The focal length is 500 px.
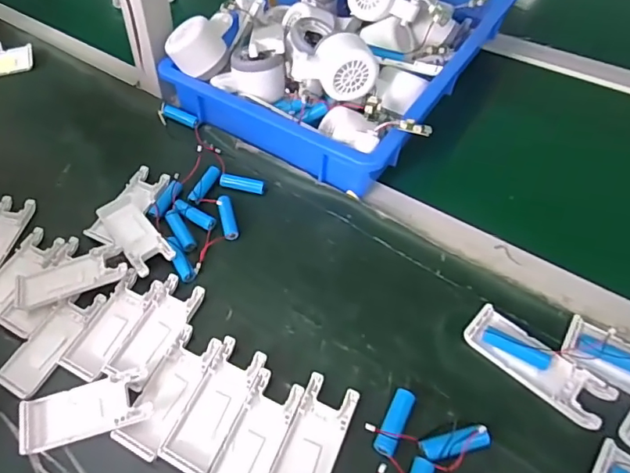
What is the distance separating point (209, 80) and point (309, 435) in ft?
1.221

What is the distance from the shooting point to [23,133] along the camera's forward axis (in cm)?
57.3

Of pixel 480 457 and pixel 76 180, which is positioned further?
pixel 76 180

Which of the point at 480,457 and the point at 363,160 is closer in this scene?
the point at 480,457

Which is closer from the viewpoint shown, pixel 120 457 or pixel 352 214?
pixel 120 457

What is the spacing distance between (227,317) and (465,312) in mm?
206

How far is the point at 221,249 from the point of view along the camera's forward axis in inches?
19.30

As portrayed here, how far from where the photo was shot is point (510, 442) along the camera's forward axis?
42.0cm

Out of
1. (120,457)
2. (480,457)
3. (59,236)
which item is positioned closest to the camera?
(120,457)

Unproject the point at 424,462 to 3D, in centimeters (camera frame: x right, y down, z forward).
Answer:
(7.4, 16.0, 39.1)

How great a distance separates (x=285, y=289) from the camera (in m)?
0.476

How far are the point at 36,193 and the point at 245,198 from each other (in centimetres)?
23.7

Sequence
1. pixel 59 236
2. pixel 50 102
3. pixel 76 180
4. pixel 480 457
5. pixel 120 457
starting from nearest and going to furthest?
pixel 120 457 < pixel 480 457 < pixel 59 236 < pixel 76 180 < pixel 50 102

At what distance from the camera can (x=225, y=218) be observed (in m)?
0.507

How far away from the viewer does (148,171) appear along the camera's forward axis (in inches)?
21.06

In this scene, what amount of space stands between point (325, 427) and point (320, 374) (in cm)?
3.8

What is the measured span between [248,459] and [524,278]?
292mm

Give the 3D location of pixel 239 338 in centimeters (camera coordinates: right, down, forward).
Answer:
(-6.8, 8.8, 43.8)

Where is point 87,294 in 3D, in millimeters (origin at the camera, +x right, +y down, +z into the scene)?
(-213, 54, 443)

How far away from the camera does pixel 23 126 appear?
581 millimetres

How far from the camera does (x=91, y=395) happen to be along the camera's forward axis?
39.1 centimetres

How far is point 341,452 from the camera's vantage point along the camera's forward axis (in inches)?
15.56

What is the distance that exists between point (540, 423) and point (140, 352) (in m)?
0.320
